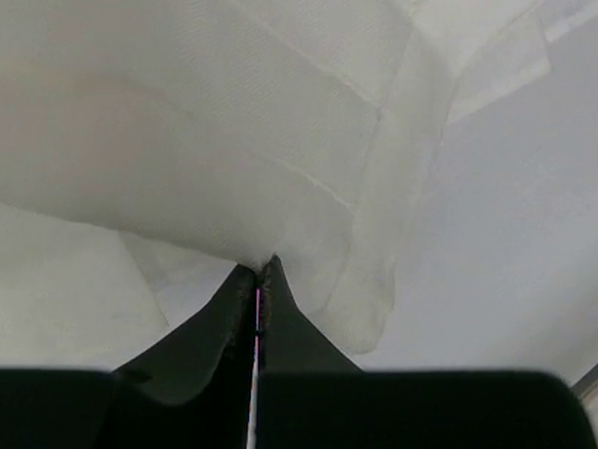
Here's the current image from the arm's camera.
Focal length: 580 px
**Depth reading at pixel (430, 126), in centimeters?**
22.7

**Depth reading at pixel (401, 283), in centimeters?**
25.7

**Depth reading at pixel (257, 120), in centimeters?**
19.5

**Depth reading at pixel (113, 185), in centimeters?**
18.2

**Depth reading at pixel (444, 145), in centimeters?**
23.4

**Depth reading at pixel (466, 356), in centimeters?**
30.1

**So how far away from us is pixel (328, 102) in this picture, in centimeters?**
20.4

